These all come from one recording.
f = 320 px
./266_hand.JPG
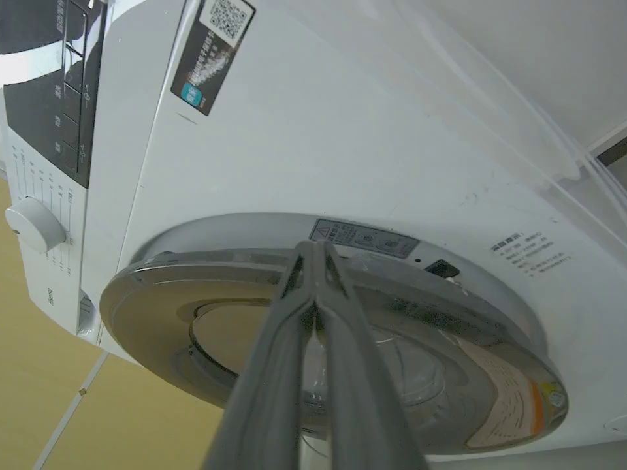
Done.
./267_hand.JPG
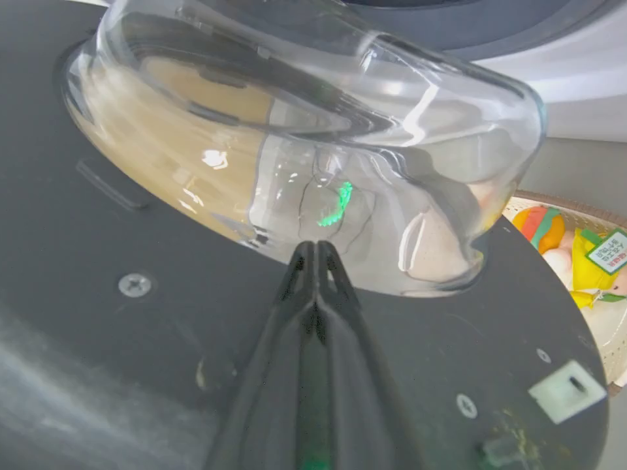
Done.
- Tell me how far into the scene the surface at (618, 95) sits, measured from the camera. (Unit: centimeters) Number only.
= 26
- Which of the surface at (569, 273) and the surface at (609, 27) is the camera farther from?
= surface at (569, 273)
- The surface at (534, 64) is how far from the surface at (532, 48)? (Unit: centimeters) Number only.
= 3
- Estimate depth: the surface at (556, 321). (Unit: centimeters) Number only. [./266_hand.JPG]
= 27
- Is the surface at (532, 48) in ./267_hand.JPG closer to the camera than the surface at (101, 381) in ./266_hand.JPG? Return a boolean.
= True
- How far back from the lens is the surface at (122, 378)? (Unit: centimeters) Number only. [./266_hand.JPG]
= 100
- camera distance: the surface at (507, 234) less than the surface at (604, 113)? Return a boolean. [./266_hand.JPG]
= True
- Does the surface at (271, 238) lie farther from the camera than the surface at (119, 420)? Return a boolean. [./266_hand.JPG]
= False
